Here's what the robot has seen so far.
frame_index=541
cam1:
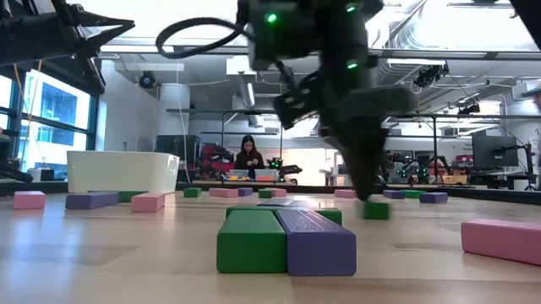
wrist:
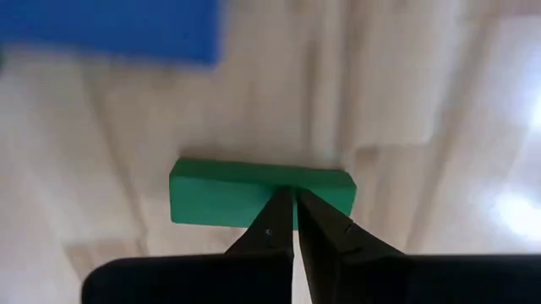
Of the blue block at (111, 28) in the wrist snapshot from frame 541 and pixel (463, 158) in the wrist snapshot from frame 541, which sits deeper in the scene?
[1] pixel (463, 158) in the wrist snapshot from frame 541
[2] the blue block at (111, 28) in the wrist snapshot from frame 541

1

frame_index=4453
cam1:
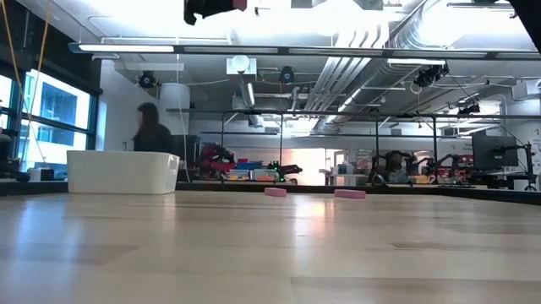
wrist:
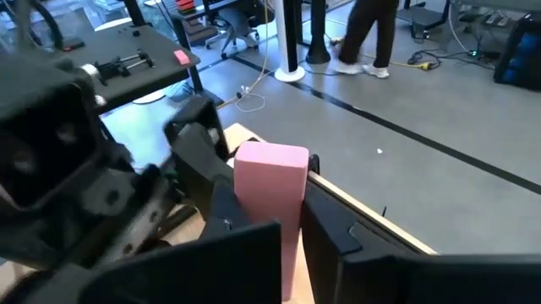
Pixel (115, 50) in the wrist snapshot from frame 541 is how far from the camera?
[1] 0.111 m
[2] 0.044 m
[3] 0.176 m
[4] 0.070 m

4

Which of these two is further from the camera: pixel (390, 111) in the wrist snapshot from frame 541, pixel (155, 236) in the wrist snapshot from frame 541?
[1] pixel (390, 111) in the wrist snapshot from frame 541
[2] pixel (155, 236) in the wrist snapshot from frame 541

2

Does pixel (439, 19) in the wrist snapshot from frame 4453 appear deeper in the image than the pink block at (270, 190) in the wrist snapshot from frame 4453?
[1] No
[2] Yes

2

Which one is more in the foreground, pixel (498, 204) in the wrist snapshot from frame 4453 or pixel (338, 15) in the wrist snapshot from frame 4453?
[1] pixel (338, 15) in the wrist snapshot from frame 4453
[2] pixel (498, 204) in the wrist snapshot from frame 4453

2

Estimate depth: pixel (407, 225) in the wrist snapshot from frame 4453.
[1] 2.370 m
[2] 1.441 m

2

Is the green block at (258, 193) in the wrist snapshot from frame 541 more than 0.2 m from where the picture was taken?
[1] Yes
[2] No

2

